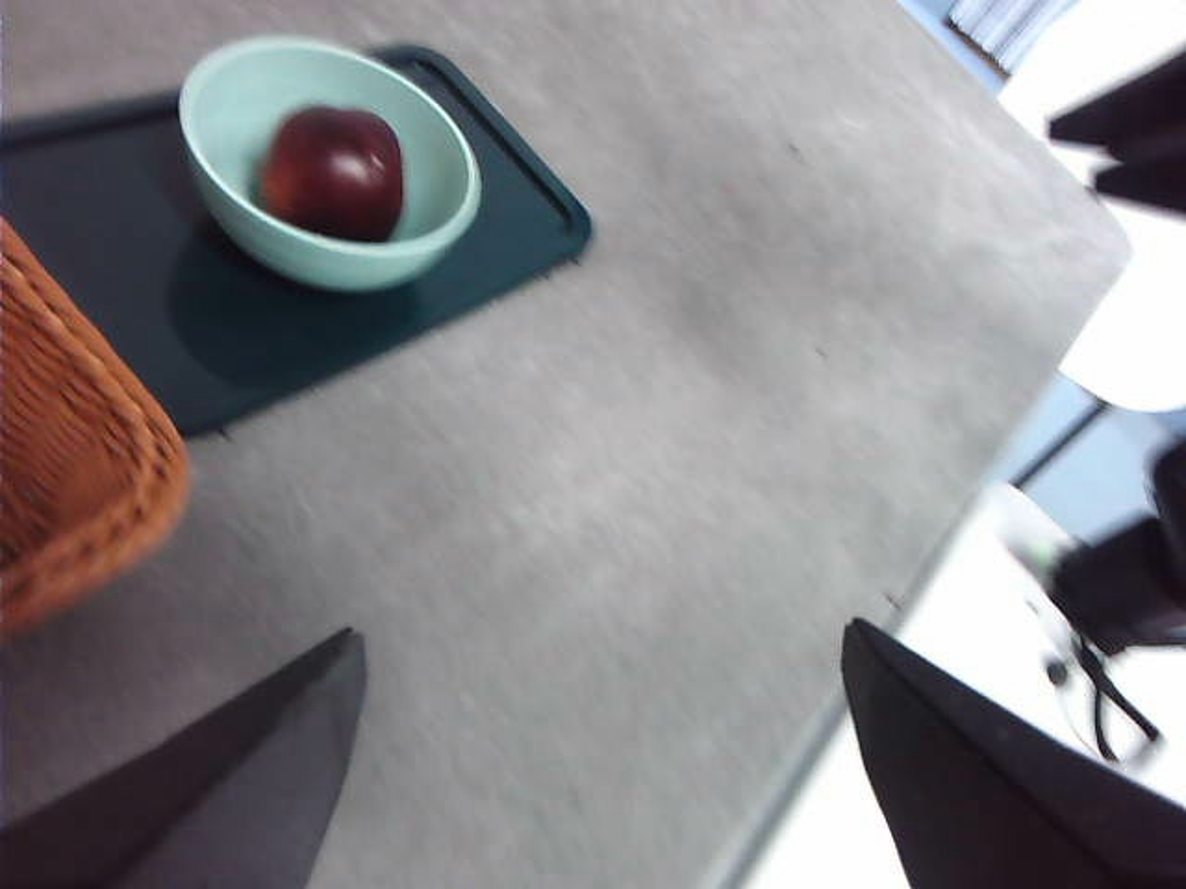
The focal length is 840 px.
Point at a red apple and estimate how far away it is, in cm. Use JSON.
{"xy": [336, 158], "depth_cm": 35.5}
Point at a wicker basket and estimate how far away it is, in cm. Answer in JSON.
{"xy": [93, 454], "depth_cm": 26.5}
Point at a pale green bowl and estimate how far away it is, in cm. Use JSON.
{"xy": [249, 84], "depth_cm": 37.5}
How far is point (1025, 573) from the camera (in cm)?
50.4
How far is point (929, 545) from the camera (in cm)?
47.9
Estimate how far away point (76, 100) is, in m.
0.384
